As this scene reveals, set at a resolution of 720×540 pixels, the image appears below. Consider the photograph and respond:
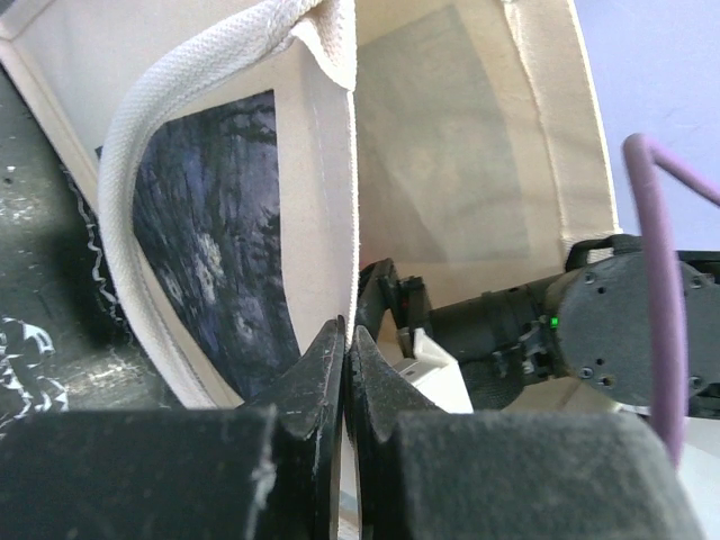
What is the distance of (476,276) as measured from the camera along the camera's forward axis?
1.061ft

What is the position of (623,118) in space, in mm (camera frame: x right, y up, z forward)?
(472, 268, 757)

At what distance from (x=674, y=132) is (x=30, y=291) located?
0.892 m

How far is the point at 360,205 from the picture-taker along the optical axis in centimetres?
38.1

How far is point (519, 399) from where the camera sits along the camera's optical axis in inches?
10.31

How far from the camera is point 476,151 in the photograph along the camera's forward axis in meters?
0.296

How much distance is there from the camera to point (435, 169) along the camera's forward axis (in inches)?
12.67

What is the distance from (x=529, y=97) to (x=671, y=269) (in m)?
0.142

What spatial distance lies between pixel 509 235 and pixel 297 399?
0.841ft

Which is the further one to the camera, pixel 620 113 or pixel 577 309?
pixel 620 113

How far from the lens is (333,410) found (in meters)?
0.080

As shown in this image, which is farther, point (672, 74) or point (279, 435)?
point (672, 74)

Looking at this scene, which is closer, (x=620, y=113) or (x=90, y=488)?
(x=90, y=488)

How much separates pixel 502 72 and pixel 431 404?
0.229 m

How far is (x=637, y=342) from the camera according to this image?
15.8 cm

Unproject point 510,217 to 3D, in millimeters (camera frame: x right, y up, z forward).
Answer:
(108, 38, 300)

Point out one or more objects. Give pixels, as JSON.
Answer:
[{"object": "looped handle", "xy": [122, 151]}, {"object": "dark printed panel", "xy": [214, 249]}]

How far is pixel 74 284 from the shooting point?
332 millimetres
